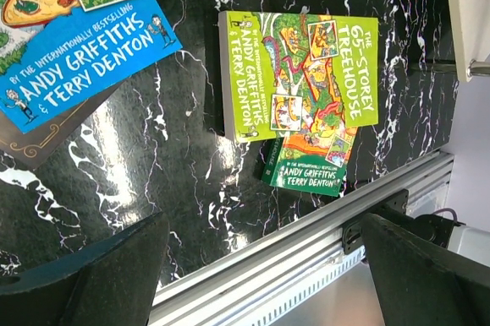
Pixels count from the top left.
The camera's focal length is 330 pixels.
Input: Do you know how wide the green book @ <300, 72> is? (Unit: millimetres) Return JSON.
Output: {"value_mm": 129}
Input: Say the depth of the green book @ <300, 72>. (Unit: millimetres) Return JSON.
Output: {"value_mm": 367}
